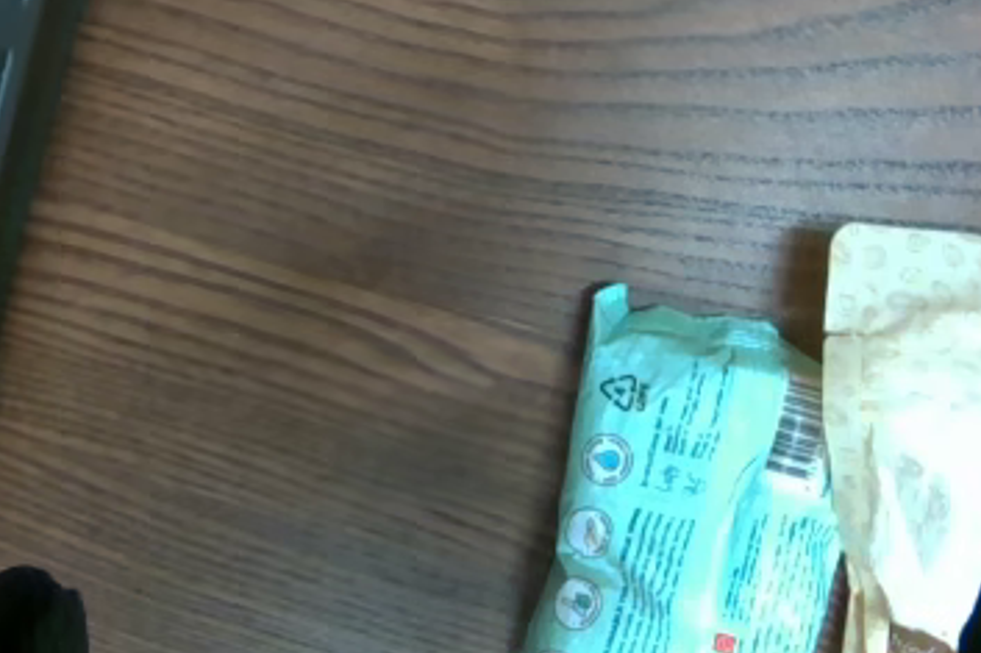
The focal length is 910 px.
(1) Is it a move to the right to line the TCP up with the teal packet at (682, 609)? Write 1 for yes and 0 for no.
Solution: 1
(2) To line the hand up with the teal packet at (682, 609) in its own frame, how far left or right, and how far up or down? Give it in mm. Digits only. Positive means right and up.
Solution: 44, -97
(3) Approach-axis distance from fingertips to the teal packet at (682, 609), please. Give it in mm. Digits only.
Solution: 99
